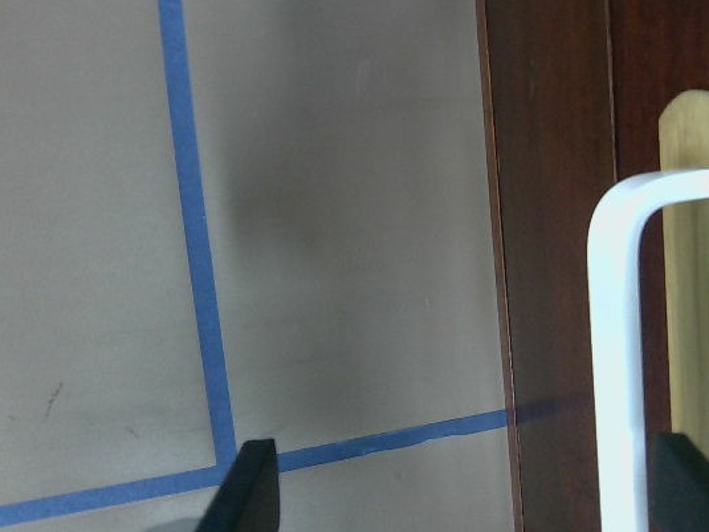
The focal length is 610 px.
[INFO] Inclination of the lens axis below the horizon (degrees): 77 degrees
